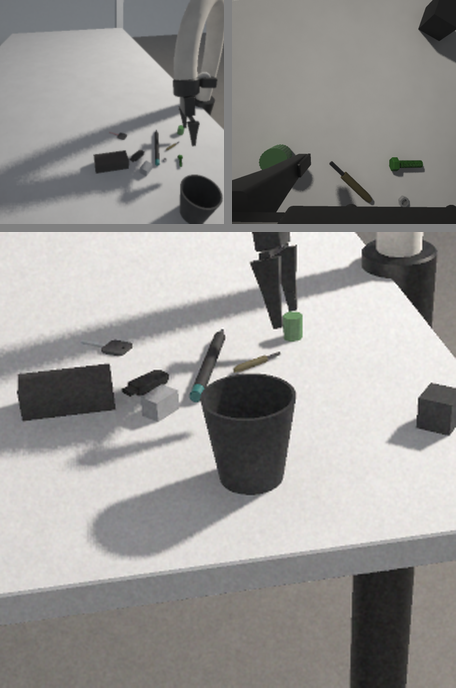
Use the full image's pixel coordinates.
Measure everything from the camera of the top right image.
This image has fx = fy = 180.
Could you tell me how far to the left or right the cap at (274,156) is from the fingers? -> 8.6 centimetres to the left
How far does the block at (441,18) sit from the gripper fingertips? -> 15.5 centimetres
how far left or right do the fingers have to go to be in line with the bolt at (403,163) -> 2.3 centimetres to the right
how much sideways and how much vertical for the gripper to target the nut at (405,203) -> 2.6 centimetres to the right and 7.1 centimetres down
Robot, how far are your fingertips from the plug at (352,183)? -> 6.2 centimetres
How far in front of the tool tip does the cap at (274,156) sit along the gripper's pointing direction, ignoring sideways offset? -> 0.9 centimetres
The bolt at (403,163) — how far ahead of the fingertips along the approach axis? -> 5.4 centimetres
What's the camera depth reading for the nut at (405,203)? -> 19.2 centimetres
